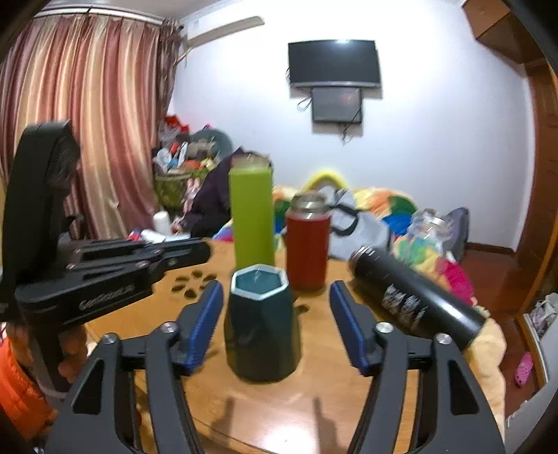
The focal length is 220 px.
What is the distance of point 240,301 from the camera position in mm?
146

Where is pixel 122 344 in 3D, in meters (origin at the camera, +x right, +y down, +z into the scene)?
(-0.060, 0.044, 0.061)

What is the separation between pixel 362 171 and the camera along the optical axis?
1622 mm

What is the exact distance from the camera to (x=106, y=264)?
0.309 ft

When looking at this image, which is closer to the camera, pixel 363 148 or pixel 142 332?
pixel 142 332

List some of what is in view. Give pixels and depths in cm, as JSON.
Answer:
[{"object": "dark teal hexagonal cup", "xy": [262, 328], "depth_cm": 14.5}]

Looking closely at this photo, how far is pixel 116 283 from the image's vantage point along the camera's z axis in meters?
0.083

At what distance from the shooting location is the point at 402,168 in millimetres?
1474

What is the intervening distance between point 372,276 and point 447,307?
0.107 metres

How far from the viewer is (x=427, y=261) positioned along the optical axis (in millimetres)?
229

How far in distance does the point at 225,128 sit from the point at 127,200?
1.132 meters

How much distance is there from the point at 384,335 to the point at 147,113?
7.751 ft

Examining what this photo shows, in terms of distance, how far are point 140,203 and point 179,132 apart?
826mm

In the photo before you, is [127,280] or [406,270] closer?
[127,280]

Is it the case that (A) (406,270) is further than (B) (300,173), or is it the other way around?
(B) (300,173)

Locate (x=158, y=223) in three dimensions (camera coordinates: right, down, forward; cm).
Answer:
(-58.7, -4.2, 98.2)

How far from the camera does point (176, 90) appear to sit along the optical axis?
186.2cm

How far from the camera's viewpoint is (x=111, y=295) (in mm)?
79
